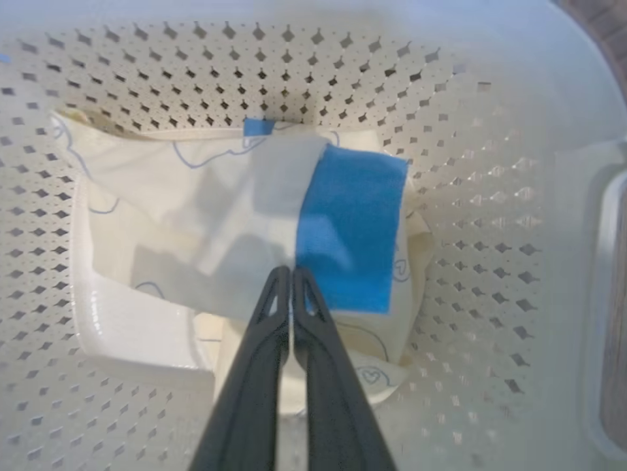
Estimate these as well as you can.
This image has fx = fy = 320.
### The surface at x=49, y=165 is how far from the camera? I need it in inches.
7.6 in

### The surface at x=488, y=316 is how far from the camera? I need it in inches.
6.0 in

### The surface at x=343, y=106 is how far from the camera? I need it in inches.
6.9 in

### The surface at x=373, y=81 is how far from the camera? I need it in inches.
5.9 in

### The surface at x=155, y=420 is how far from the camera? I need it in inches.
7.5 in

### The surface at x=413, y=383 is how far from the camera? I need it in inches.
7.4 in

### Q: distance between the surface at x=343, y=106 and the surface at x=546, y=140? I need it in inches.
3.8 in

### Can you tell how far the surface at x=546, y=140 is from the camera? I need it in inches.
4.5 in

